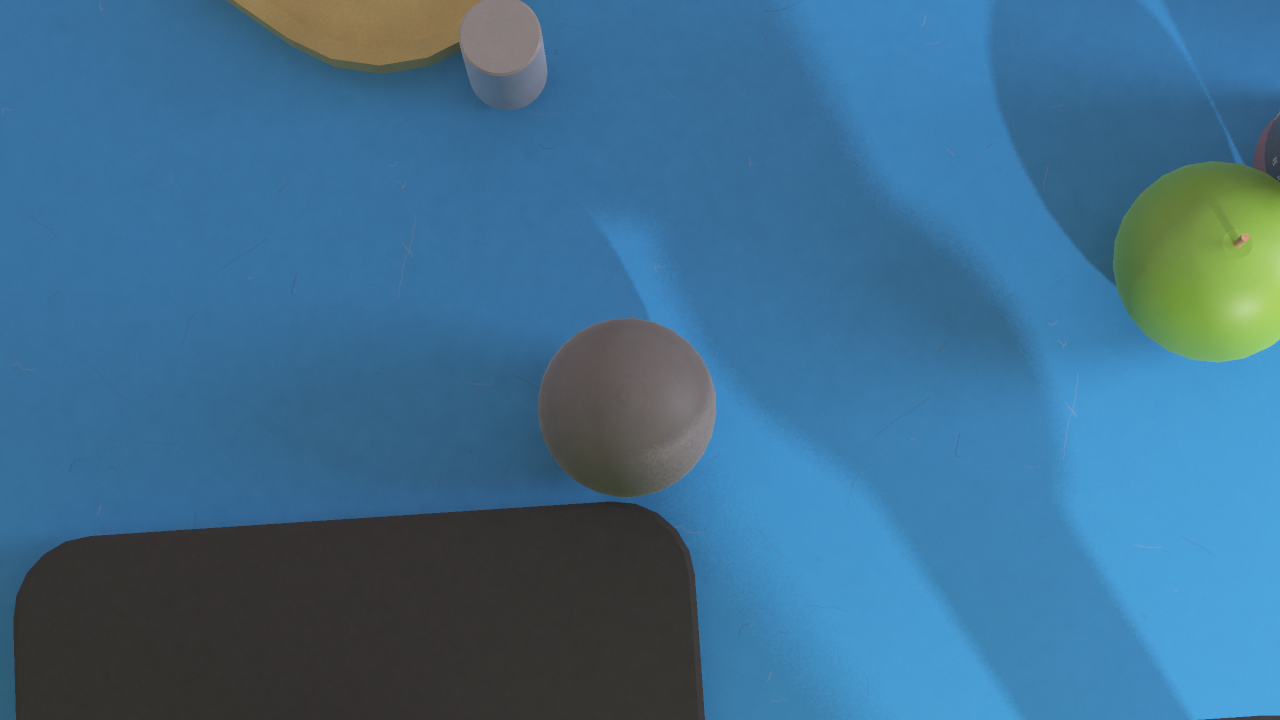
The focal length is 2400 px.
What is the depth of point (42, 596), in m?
0.772
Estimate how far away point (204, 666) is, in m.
0.768
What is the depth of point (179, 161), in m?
0.803
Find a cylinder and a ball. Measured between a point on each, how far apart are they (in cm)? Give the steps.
Cylinder: at (503, 53), depth ≈ 76.2 cm
Ball: at (627, 407), depth ≈ 73.3 cm
Gap across the image ≈ 11.9 cm
Depth gap = 76.2 - 73.3 = 2.9 cm
Distance = sqrt(gap across the image^2 + depth gap^2) = sqrt(11.9^2 + 2.9^2) = 12.2 cm
